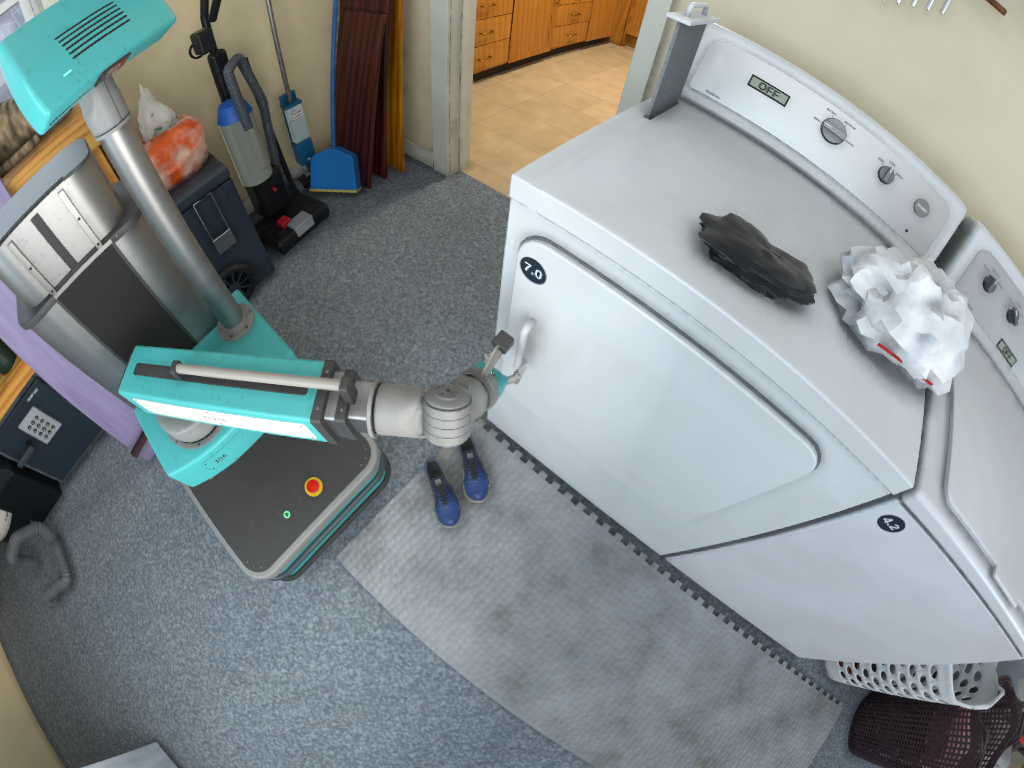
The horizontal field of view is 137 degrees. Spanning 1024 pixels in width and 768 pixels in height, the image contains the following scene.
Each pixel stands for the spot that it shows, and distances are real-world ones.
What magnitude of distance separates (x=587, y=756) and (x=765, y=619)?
0.661 metres

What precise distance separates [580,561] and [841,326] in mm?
949

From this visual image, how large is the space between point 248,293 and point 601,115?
222.7cm

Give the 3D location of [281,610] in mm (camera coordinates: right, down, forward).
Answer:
(-679, 668, 1013)

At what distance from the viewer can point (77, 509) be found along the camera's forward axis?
0.998 meters

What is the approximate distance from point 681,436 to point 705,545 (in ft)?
1.449

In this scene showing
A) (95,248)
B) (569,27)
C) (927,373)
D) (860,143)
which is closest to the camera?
(927,373)

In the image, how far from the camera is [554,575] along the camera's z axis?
1.138 m

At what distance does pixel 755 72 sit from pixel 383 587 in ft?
5.041

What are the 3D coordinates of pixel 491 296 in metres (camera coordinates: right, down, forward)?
(-0.075, -0.322, 1.551)

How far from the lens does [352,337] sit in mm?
1426

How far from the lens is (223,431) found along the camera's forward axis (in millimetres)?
647

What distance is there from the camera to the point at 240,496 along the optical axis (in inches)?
35.34

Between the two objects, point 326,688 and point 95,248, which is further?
point 326,688

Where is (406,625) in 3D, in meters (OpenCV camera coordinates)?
(-0.294, 0.672, 1.037)

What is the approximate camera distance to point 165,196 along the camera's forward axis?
1.440 ft

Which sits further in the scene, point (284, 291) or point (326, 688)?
point (284, 291)

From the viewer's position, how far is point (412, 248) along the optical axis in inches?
64.02

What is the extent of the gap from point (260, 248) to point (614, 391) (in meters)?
1.417

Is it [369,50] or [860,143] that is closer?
[860,143]

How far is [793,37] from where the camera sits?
609 mm

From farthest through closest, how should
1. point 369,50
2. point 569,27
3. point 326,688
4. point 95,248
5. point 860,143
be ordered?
point 569,27 > point 369,50 > point 326,688 > point 860,143 > point 95,248

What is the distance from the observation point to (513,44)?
2.217 meters
